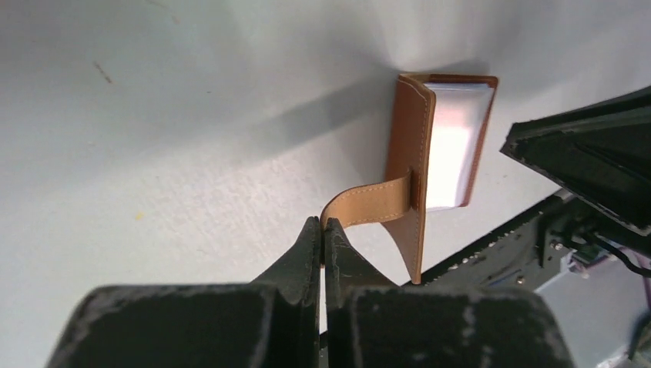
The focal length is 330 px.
* **spatial distance the card holder at pixel (411, 145) to the spot at pixel (119, 84) (centimeters):** 14.7
* **lens-to-spot at pixel (119, 84) distance (centimeters):** 15.2
* **camera-to-card holder at pixel (411, 145) distance (centimeters):** 17.9
